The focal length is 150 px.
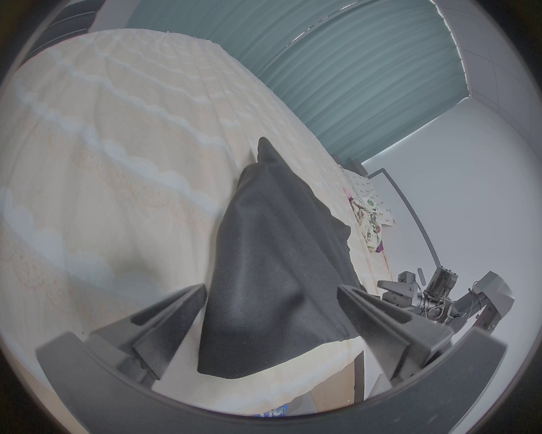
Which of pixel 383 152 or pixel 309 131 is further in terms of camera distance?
pixel 383 152

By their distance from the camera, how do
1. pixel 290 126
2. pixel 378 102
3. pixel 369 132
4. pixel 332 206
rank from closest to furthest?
1. pixel 332 206
2. pixel 290 126
3. pixel 378 102
4. pixel 369 132

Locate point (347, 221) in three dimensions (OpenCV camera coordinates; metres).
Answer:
(0.281, 0.016, 0.498)

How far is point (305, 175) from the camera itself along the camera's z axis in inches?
13.46

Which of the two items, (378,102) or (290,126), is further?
(378,102)

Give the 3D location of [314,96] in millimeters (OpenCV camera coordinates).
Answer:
(440, -1198, 1166)

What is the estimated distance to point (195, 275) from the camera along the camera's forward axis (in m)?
0.081

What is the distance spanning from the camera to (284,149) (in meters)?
0.315

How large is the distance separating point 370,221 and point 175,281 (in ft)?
2.851

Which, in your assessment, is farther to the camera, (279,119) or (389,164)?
(389,164)

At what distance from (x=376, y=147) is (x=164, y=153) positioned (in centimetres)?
223.2

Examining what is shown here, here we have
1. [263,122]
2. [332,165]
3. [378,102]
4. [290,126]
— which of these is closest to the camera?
[263,122]

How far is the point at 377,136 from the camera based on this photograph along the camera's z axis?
55.94 inches

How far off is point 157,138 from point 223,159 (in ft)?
0.219

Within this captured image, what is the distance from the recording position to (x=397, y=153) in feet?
4.426

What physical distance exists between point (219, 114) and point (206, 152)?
9.7 cm

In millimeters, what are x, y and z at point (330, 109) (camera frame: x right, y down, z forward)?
(629, -1129, 1253)

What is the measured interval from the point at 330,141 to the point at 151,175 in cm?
189.5

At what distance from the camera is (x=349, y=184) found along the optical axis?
1.256 meters

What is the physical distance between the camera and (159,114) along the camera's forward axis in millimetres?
104

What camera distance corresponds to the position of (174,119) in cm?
11.6

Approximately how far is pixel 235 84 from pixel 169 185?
17.00 inches

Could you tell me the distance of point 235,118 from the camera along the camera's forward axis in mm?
204
